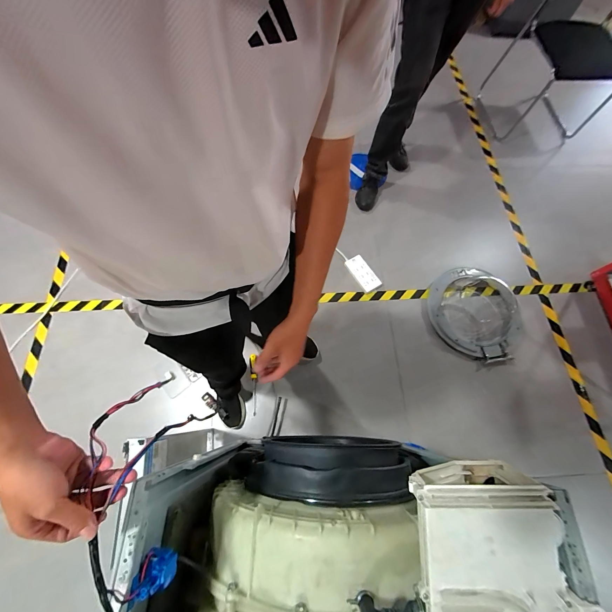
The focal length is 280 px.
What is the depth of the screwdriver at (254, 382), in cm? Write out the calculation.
Edges: (253, 354), (254, 416)
Actual size across the line of sight ~ 26.3 cm
Size in pixels = sqrt((254 - 253)**2 + (416 - 354)**2) = 62 px
Depth = focal length * actual size / size in pixels = 280 * 26.3 / 62 = 118.8 cm
